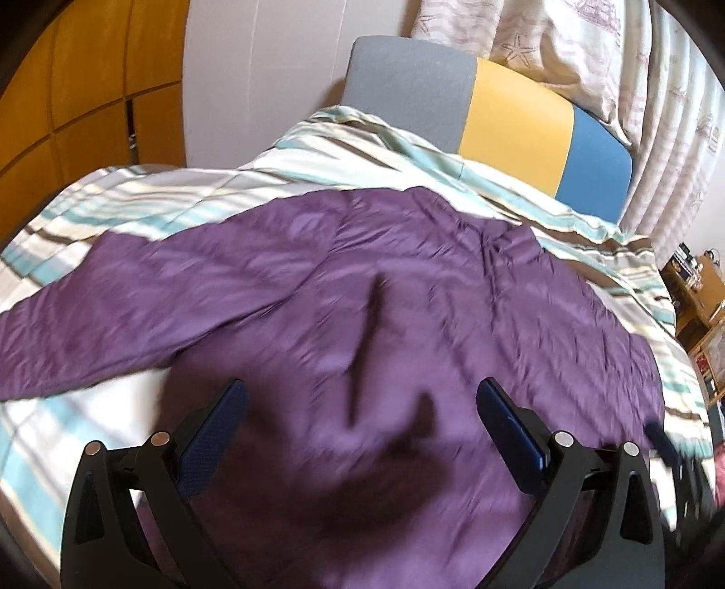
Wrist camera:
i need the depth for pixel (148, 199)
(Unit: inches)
10.7 in
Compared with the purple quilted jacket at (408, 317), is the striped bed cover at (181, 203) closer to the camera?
No
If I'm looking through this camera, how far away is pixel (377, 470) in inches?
4.8 in
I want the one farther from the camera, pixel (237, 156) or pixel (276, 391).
Pixel (237, 156)
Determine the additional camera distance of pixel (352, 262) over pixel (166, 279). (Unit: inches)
2.1 in
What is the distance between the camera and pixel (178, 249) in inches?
7.6 in
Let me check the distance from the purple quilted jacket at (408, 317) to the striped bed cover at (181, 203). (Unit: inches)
11.5 in
